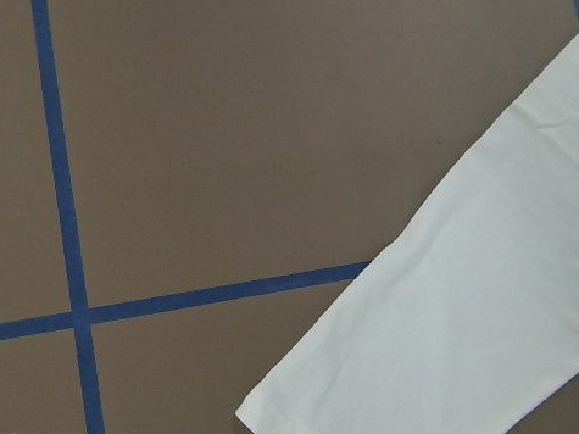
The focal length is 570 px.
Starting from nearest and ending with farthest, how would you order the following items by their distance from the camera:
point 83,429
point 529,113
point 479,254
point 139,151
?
point 83,429 < point 139,151 < point 479,254 < point 529,113

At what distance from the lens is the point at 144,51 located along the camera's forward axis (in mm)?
383

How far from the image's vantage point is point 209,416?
0.343 m

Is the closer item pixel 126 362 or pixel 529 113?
pixel 126 362

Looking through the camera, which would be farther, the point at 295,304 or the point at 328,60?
the point at 328,60

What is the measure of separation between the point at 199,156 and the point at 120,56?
0.085m

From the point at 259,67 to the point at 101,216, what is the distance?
0.481 feet

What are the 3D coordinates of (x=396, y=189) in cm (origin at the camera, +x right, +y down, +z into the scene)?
(7.4, -1.9, 39.5)

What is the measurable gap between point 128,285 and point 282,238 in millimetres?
102

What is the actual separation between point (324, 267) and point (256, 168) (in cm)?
8.0

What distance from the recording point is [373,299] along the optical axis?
0.373 metres

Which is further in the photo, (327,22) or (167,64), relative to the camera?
(327,22)

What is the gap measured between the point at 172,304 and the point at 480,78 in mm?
275

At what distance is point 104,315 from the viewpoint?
0.344 m

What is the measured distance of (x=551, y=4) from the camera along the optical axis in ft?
1.475

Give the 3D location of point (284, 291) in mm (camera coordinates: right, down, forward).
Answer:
(-3, 49, 367)

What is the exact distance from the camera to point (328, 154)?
391mm

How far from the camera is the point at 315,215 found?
381 millimetres

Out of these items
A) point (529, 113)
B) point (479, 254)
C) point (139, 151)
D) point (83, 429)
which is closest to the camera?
point (83, 429)

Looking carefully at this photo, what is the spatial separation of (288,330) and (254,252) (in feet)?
0.180

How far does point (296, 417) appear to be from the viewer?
34.9cm

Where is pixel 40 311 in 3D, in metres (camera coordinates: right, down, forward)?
(-0.150, 0.057, 0.338)

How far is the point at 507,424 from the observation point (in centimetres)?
37.2
